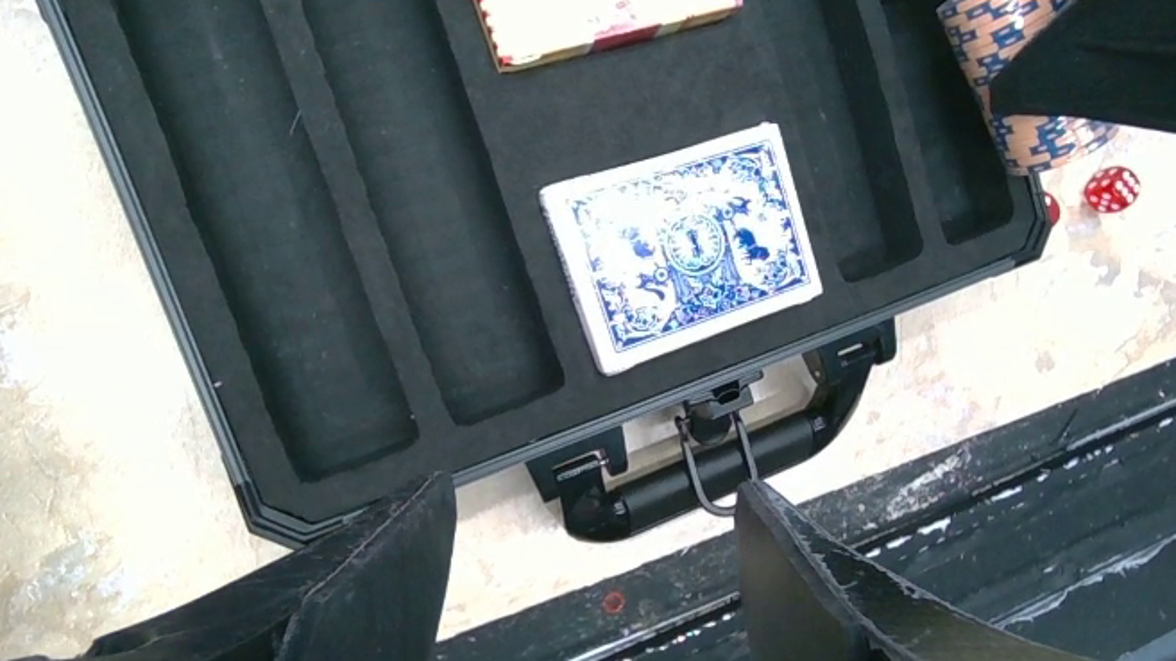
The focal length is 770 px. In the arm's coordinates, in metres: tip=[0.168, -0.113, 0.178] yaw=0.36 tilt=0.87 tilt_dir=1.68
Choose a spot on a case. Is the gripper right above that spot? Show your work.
Case: pixel (335, 158)
Where the gripper would land: (508, 434)
Gap right in the image ≈ -0.056 m
Gap up in the image ≈ 0.089 m
Image right, in the arm's axes = (cos(yaw), sin(yaw)) = (cos(0.36), sin(0.36)) = (0.936, 0.352)
Image up, in the arm's axes = (-sin(yaw), cos(yaw)) = (-0.352, 0.936)
Move = gap right × image right + gap up × image up = -0.056 × (0.936, 0.352) + 0.089 × (-0.352, 0.936) = (-0.084, 0.064) m
New position = tip + move = (0.168, -0.113) + (-0.084, 0.064) = (0.084, -0.049) m
Distance to move = √((-0.084)² + 0.064²) = 0.106 m
Lined up (within 0.02 m)? 0.106 ≥ 0.02, so no
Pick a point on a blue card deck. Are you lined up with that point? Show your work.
Blue card deck: pixel (677, 226)
Where the gripper would land: (508, 434)
Gap right in the image ≈ 0.057 m
Gap up in the image ≈ 0.072 m
Image right, in the arm's axes = (cos(yaw), sin(yaw)) = (cos(0.36), sin(0.36)) = (0.936, 0.352)
Image up, in the arm's axes = (-sin(yaw), cos(yaw)) = (-0.352, 0.936)
Move = gap right × image right + gap up × image up = 0.057 × (0.936, 0.352) + 0.072 × (-0.352, 0.936) = (0.028, 0.087) m
New position = tip + move = (0.168, -0.113) + (0.028, 0.087) = (0.196, -0.026) m
Distance to move = √(0.028² + 0.087²) = 0.091 m
Lined up (within 0.02 m)? 0.091 ≥ 0.02, so no
